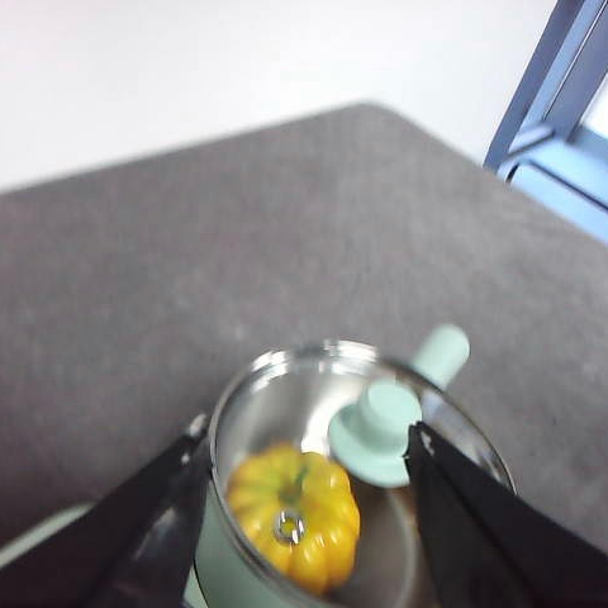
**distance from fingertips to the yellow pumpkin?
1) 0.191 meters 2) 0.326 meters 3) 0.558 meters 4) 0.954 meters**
1

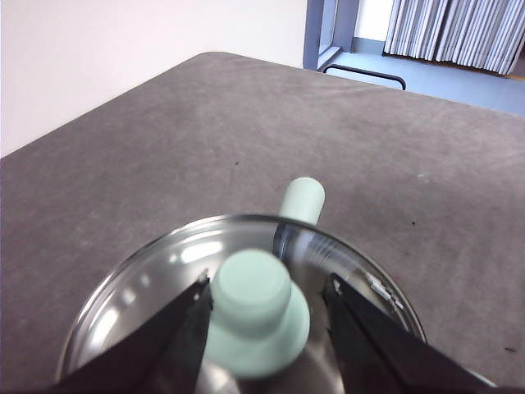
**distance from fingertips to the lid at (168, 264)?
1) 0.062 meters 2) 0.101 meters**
2

